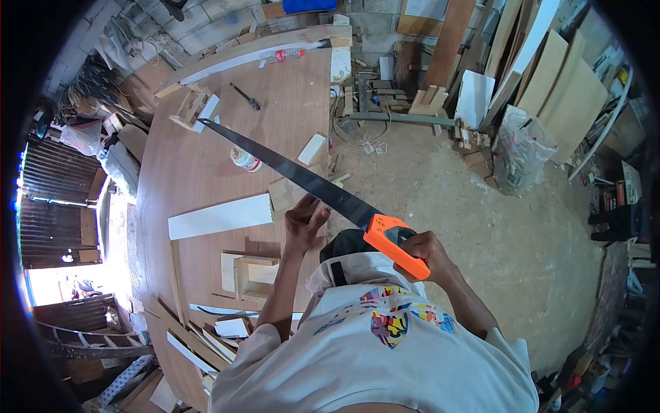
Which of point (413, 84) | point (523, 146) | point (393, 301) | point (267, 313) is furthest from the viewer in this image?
point (413, 84)

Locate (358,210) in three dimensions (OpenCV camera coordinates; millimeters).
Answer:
(27, -5, 344)

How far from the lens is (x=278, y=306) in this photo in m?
0.39

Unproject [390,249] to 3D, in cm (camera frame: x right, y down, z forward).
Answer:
(7.3, 5.2, 30.6)

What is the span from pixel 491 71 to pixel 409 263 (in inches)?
69.60

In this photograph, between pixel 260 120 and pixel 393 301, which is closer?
pixel 393 301

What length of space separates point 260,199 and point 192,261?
47.0cm

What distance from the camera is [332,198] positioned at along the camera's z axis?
0.33m

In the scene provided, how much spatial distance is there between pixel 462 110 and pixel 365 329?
1795 millimetres

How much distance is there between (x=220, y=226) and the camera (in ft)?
2.54

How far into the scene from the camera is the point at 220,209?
78.2 centimetres

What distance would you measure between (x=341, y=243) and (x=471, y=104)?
1595mm

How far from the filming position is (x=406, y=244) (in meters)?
0.34

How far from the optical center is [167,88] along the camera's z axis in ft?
2.81

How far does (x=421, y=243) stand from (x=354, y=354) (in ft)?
0.66

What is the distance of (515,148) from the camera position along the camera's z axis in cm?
97.5

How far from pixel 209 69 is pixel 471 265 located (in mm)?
2297

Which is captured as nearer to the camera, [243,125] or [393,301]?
[393,301]

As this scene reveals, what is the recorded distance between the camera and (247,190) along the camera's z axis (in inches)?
30.58

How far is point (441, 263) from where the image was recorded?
0.32 meters

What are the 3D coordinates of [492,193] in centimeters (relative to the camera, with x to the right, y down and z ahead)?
(128.0, -17.3, 146.1)

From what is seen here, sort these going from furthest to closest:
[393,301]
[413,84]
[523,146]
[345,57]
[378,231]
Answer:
[413,84], [523,146], [345,57], [393,301], [378,231]

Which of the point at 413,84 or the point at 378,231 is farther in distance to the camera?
the point at 413,84
